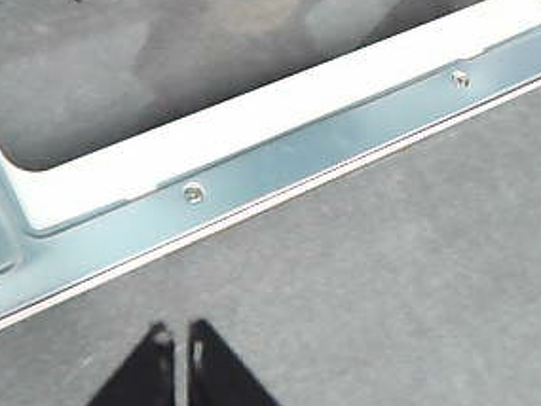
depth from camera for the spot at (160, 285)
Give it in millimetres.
approximately 317 millimetres

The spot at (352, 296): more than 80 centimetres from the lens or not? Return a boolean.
false

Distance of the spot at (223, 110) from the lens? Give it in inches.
approximately 11.9 inches

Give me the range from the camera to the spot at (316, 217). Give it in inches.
approximately 13.8 inches

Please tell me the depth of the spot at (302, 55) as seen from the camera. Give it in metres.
approximately 0.373 metres

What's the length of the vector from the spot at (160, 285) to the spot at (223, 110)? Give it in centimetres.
approximately 6.9 centimetres

